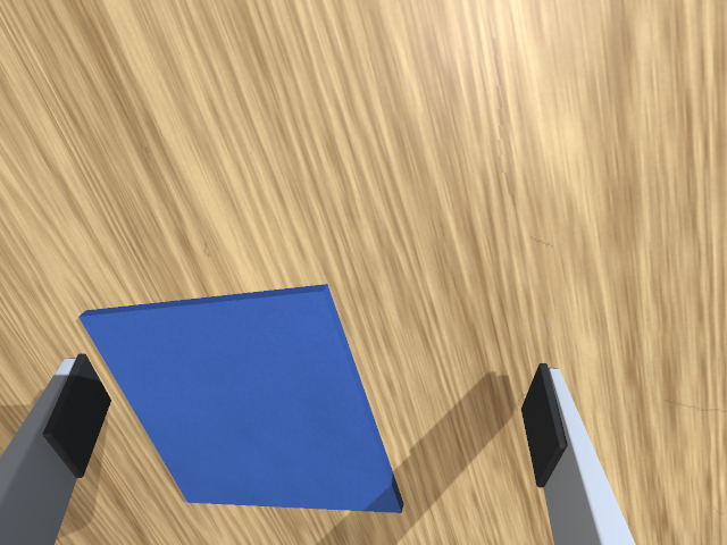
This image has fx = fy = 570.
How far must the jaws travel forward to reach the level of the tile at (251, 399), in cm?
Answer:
Approximately 1.4 centimetres
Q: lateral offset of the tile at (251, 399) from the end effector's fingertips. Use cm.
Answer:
Left by 2.0 centimetres
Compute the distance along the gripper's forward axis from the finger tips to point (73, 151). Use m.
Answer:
Approximately 0.042 metres
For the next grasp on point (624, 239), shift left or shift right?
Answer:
Right
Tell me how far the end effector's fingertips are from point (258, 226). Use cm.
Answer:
Approximately 3.7 centimetres
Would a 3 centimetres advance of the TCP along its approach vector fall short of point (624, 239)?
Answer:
Nope
